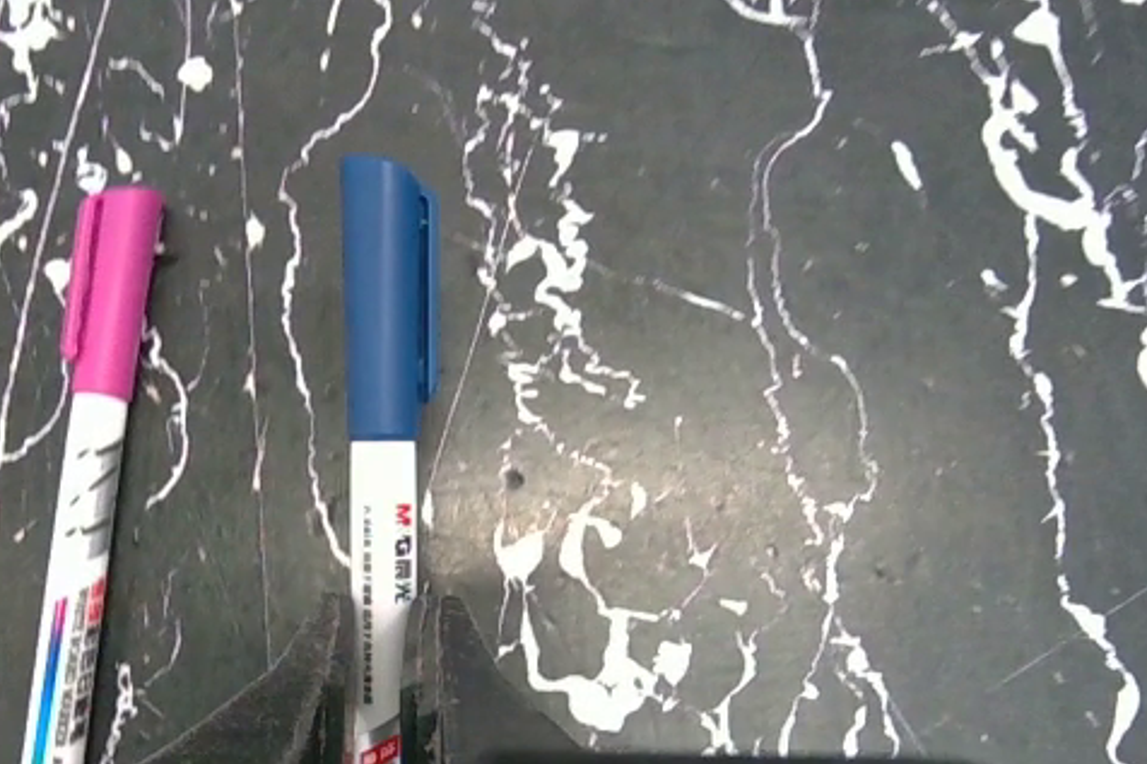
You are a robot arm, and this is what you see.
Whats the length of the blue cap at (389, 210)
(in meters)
0.040 m
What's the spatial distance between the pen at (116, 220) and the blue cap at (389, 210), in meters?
0.067 m
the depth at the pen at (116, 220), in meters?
0.177 m
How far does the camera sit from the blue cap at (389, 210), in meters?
0.137 m
